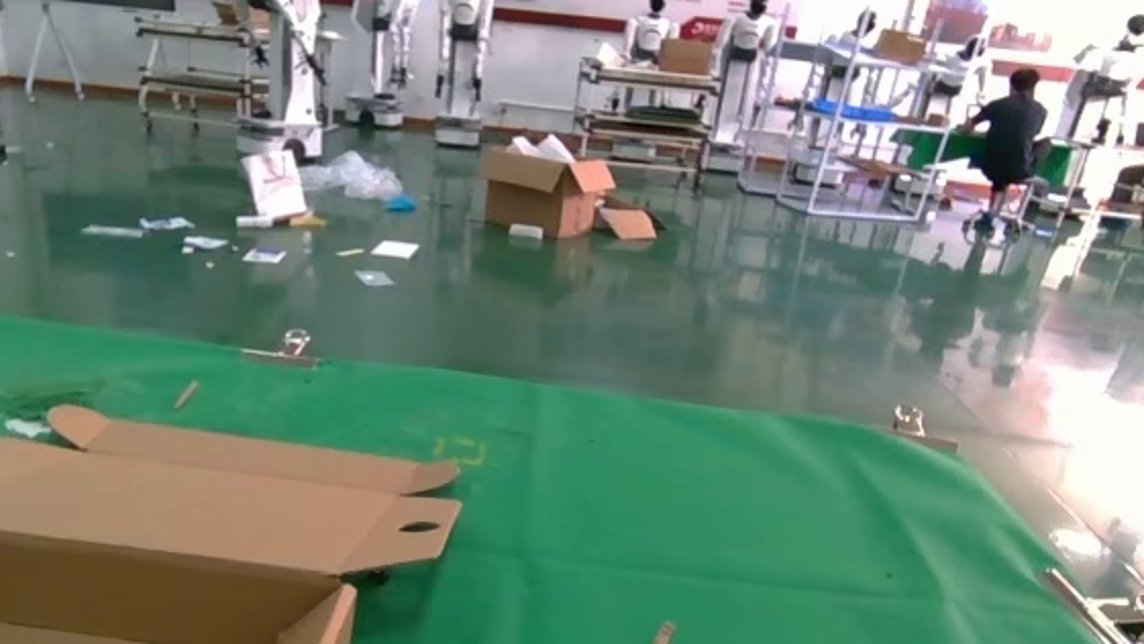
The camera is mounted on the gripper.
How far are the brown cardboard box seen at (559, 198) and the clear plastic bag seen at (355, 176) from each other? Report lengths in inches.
Around 52.8 inches
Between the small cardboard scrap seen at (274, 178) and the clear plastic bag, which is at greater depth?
The clear plastic bag
